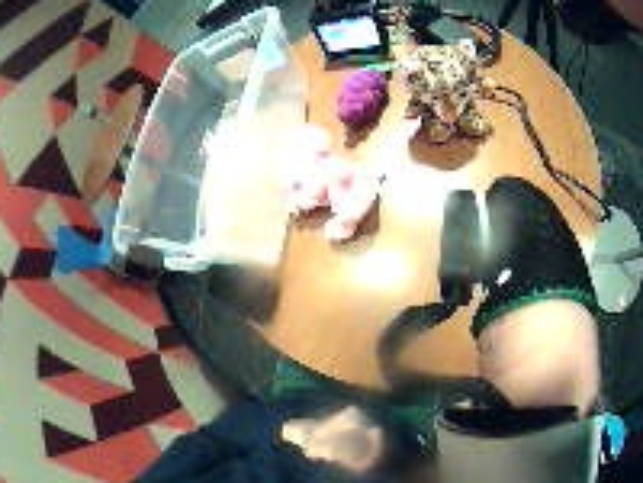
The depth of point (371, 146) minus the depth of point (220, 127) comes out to -6.1 in.
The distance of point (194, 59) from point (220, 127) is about 7.1 in.
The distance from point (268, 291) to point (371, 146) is 12.2 in.
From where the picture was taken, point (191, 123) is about 19.6 in away.
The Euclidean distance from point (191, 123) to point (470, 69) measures 21.9 in.
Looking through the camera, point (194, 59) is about 16.8 in away.
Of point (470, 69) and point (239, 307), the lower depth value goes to point (470, 69).
